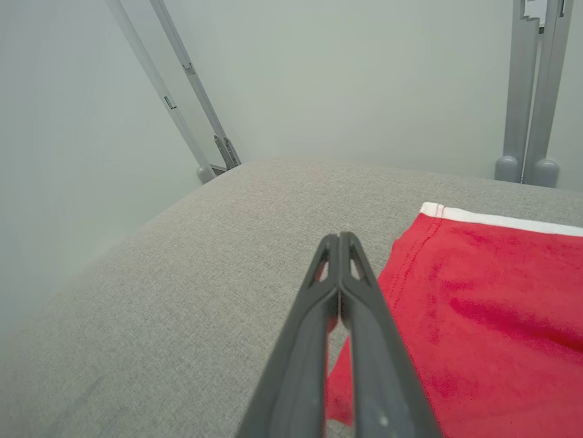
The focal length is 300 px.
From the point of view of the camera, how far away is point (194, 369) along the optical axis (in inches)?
9.34

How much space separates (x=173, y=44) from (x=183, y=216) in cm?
85.3

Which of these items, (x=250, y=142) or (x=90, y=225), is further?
(x=250, y=142)

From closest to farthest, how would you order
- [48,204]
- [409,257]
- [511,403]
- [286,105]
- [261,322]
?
[511,403] → [409,257] → [261,322] → [48,204] → [286,105]

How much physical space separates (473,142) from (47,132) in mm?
873

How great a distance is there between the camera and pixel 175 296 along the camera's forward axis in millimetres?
314

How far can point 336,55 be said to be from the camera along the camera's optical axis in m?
0.662

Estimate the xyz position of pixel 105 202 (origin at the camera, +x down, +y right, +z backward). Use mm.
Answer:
(-41, -451, -785)

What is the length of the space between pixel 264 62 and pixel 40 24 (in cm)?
47.6

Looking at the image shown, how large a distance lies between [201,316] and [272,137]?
82.9cm

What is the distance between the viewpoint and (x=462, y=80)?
506 mm

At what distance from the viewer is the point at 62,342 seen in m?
0.337

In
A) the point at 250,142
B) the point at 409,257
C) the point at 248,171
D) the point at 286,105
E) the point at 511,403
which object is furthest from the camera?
the point at 250,142

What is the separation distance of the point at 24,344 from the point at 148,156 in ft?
1.919

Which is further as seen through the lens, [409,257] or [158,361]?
[158,361]

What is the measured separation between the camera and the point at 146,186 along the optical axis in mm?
867

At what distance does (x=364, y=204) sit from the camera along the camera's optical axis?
329 mm

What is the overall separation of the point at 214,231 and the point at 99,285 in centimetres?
15.4

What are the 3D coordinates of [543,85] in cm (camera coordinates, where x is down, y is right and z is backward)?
(-21.4, 40.1, -42.2)

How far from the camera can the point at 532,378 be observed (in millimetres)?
113

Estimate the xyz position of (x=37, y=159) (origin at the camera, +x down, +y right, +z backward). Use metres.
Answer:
(-0.122, -0.515, -0.660)

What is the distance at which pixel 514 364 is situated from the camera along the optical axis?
122mm
